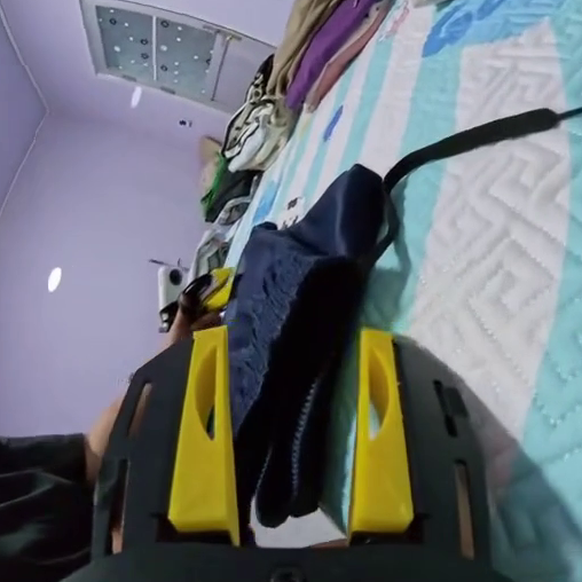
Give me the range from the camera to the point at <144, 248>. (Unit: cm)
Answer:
321
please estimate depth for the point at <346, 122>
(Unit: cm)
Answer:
47
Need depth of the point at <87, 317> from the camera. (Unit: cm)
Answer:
288
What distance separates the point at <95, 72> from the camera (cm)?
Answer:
234
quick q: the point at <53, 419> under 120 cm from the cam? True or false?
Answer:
False
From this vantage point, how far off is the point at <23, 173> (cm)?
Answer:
277
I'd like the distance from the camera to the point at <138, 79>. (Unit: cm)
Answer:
244
